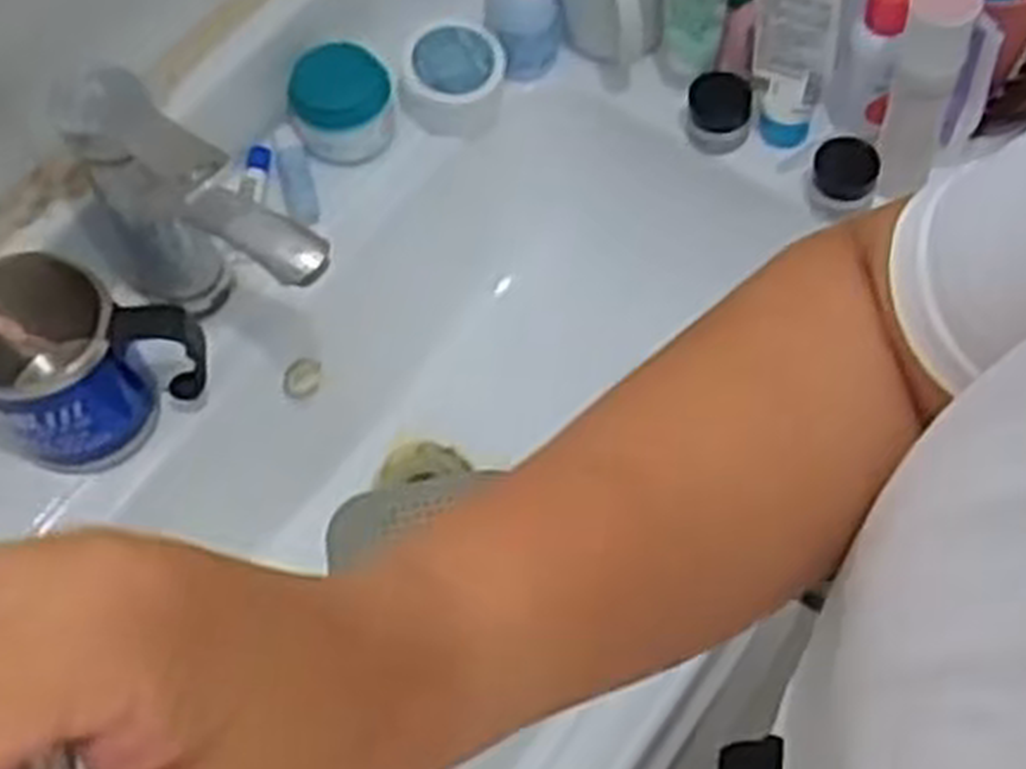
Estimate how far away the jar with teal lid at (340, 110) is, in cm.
84.7
